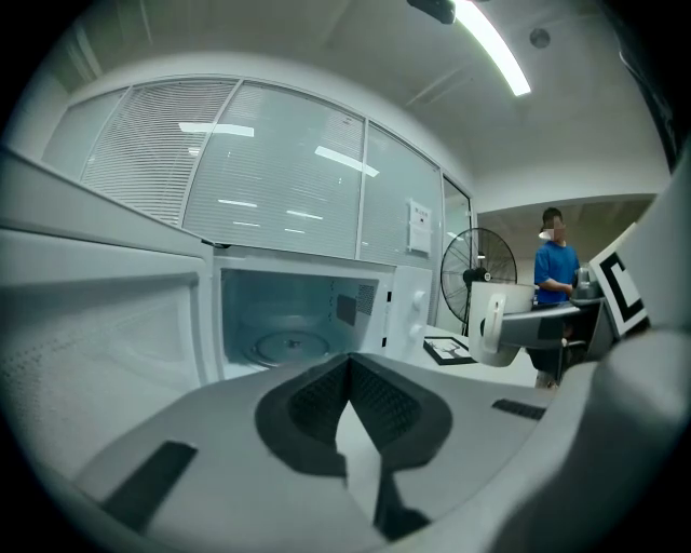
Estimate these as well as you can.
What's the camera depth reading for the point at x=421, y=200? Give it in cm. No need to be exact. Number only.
143
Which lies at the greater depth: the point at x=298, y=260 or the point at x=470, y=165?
point at x=470, y=165
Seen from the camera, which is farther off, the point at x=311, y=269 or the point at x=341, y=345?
point at x=341, y=345
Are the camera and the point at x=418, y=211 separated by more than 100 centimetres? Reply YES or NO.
YES
